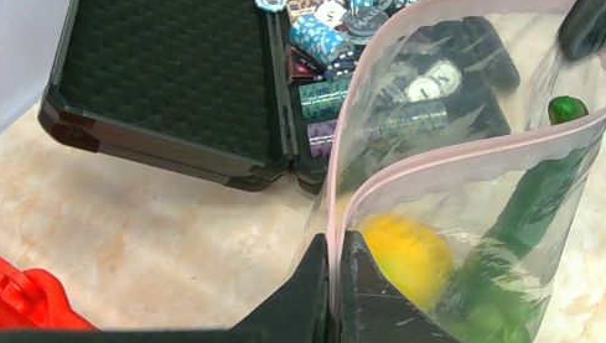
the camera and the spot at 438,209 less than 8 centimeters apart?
nope
